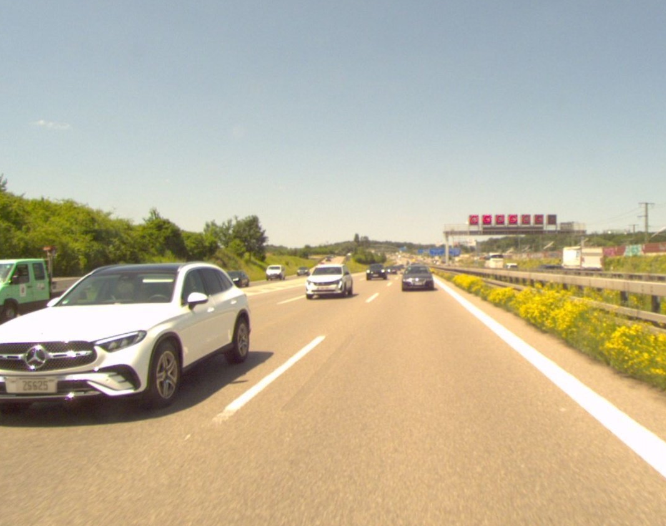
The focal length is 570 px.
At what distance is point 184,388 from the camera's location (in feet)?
27.5

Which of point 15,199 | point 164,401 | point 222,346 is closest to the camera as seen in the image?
point 164,401

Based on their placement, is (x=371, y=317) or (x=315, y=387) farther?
(x=371, y=317)

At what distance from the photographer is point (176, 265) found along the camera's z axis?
60.6 meters

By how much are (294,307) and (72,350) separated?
1703cm

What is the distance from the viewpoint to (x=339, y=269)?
2814 cm

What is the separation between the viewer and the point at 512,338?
1150cm

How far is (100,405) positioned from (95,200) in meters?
44.8

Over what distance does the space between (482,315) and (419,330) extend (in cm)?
384

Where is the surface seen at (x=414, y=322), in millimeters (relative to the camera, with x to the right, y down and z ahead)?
(2371, 1646, 15373)

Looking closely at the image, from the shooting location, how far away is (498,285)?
22.0m

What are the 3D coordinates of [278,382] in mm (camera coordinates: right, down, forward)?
(-704, 1732, 8343)

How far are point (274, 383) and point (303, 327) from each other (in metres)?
6.98

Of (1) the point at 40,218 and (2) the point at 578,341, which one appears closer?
(2) the point at 578,341

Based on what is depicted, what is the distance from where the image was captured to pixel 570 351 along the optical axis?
918cm

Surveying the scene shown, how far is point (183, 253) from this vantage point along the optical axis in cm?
7118

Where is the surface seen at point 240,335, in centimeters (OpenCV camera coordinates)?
(-137, 116, 935)

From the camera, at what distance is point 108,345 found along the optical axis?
620 centimetres

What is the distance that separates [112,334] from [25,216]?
36.3 metres

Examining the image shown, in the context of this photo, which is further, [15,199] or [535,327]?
[15,199]

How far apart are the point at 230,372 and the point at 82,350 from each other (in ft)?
11.2

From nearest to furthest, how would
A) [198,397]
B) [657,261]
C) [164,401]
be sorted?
[164,401], [198,397], [657,261]

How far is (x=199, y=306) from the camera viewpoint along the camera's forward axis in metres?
7.67
